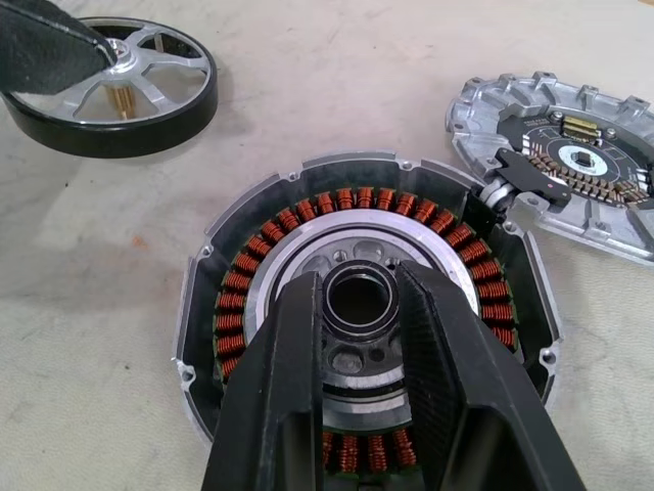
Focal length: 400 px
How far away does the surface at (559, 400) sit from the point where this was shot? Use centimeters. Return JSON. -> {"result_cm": 9.9}
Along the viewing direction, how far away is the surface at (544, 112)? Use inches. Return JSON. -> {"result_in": 5.9}
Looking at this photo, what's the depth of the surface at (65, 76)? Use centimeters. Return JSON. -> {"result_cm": 12.9}
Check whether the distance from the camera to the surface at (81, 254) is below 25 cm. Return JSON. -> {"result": true}
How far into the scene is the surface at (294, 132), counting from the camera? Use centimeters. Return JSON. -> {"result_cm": 15.6}
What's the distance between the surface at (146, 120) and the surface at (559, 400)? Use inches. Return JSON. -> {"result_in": 5.9}
